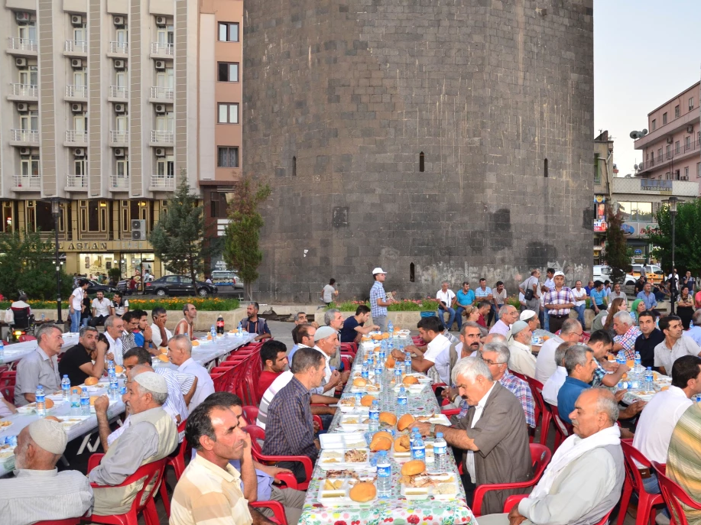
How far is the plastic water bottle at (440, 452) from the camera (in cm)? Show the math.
Opposite edges: (441, 432), (438, 471)
Actual size ≈ 25.0 cm
Apparent size = √((441 − 438)² + (471 − 432)²) = 39 px
Focal length ≈ 720 px
Distance = focal length × actual size ÷ apparent size = 720 × 25.0 ÷ 39 = 461.5 cm
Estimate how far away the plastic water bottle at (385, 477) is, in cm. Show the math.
Opposite edges: (384, 450), (384, 498)
Actual size ≈ 26.6 cm
Apparent size = 498 − 450 = 48 px
Distance = focal length × actual size ÷ apparent size = 720 × 26.6 ÷ 48 = 399.0 cm
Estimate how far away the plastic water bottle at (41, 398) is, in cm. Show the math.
Opposite edges: (39, 384), (42, 417)
Actual size ≈ 28.5 cm
Apparent size = √((42 − 39)² + (417 − 384)²) = 33 px
Distance = focal length × actual size ÷ apparent size = 720 × 28.5 ÷ 33 = 621.8 cm
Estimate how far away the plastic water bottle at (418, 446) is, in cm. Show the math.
Opposite edges: (417, 427), (417, 459)
Actual size ≈ 19.6 cm
Apparent size = 459 − 427 = 32 px
Distance = focal length × actual size ÷ apparent size = 720 × 19.6 ÷ 32 = 441.0 cm
